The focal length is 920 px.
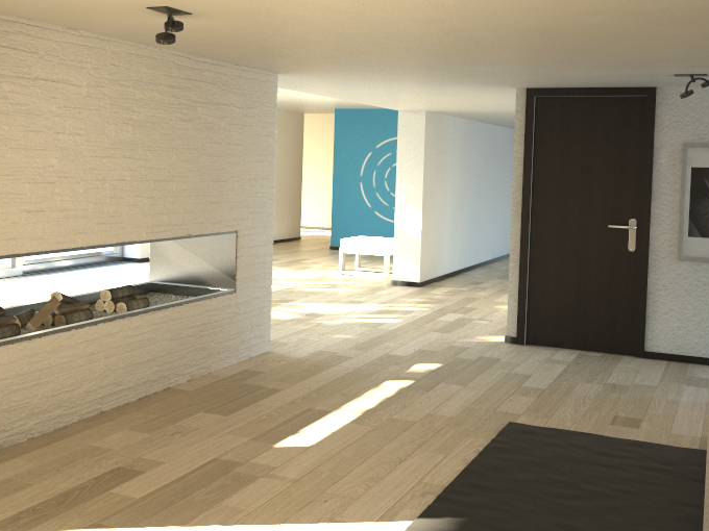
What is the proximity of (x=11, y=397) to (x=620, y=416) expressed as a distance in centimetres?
319

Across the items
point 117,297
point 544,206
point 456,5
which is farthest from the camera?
point 544,206

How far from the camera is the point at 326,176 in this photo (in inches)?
731

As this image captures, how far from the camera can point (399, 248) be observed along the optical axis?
10369 millimetres

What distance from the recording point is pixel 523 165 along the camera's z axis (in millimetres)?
7028

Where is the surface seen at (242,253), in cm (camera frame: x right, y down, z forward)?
(-74, -8, 609)

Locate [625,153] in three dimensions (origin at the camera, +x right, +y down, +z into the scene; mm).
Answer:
(1963, -818, 6792)

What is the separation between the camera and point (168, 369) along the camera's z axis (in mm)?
5379

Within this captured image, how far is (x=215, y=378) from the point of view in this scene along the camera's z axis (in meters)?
5.69

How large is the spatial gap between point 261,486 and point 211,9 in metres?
1.97

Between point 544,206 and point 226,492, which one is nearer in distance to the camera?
point 226,492

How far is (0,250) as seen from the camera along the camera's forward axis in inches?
159

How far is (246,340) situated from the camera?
20.5 ft

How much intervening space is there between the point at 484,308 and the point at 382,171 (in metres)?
5.46

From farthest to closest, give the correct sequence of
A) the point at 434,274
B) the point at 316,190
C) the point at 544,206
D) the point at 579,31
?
the point at 316,190, the point at 434,274, the point at 544,206, the point at 579,31

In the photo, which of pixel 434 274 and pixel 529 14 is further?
pixel 434 274

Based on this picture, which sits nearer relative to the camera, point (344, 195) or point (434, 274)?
point (434, 274)

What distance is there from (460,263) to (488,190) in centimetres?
158

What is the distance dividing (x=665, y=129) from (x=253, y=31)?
3561mm

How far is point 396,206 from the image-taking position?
10335 millimetres

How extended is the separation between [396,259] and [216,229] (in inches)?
190

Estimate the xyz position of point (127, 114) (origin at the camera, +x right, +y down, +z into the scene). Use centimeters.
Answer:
(-120, -80, 480)

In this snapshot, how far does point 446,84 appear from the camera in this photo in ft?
22.6
